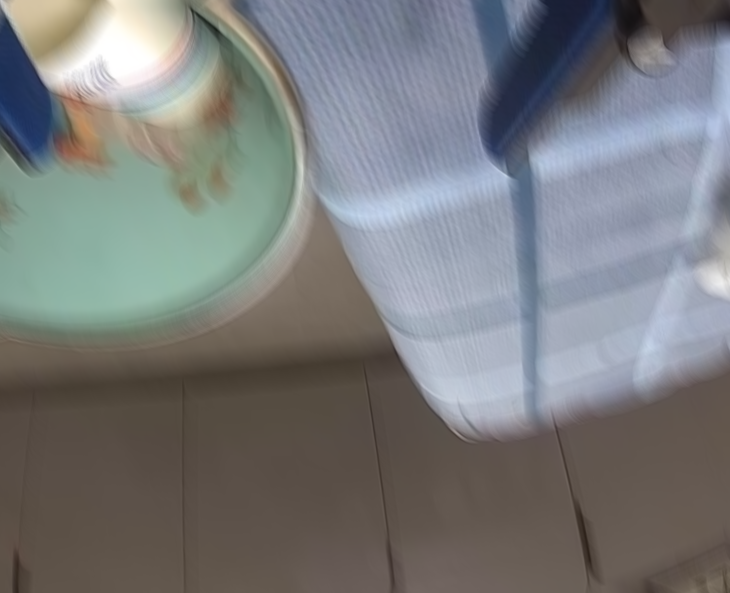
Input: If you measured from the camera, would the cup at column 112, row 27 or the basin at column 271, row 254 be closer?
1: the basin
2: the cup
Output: 2
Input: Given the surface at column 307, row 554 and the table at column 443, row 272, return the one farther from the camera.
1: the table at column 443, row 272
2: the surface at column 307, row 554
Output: 2
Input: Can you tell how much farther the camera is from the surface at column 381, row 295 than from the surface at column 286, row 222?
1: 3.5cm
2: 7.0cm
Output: 2
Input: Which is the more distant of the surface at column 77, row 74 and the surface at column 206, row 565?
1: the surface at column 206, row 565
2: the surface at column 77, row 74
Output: 1
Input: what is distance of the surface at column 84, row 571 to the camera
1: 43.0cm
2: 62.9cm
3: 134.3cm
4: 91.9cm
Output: 4
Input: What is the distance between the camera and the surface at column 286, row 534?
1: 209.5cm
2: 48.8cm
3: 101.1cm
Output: 3
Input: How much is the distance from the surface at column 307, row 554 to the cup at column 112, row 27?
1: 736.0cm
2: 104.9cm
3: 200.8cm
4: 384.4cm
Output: 2
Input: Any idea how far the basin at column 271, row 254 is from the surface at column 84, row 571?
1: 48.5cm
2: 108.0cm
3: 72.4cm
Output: 2
